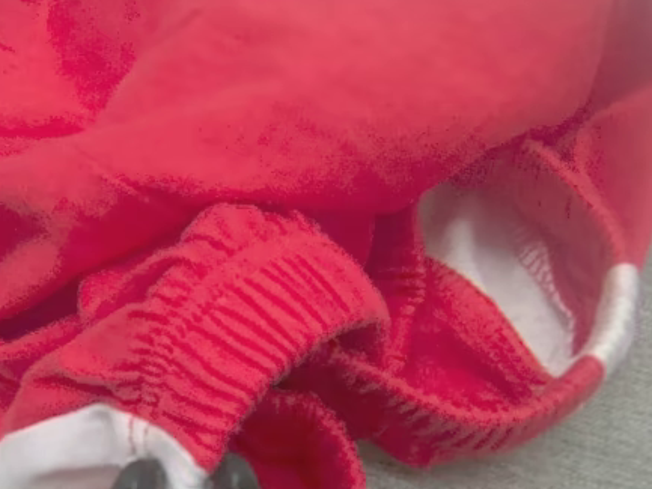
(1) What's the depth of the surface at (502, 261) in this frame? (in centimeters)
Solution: It's 17 centimeters away.
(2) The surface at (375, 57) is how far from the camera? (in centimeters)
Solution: 14 centimeters from the camera.
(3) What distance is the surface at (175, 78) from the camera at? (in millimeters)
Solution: The depth is 143 millimeters.
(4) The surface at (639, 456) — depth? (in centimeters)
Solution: 16 centimeters.
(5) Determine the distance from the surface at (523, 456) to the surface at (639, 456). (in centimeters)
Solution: The distance is about 2 centimeters.
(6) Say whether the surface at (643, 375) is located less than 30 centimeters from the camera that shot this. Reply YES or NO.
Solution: YES
